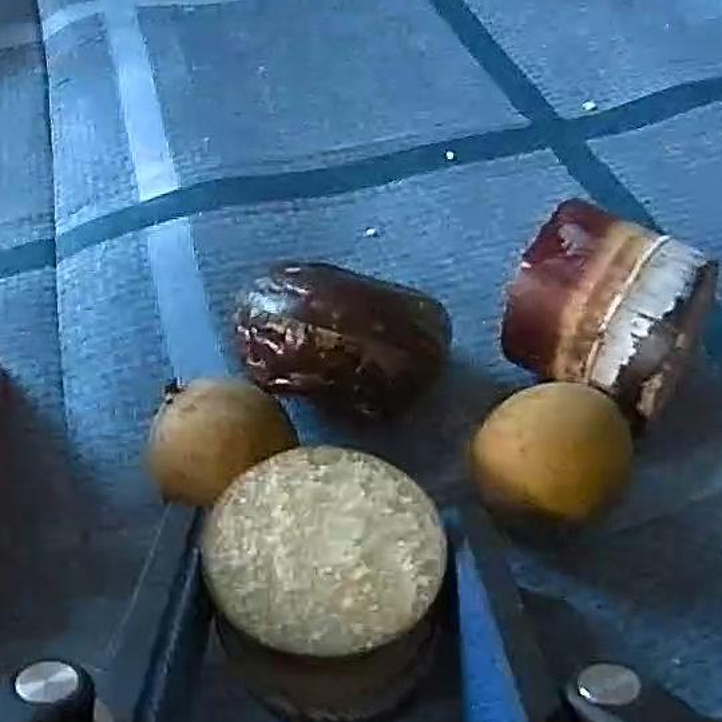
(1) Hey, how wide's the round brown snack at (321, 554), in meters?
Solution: 0.033 m
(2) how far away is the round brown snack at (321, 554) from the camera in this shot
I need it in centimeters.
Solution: 10.6 cm
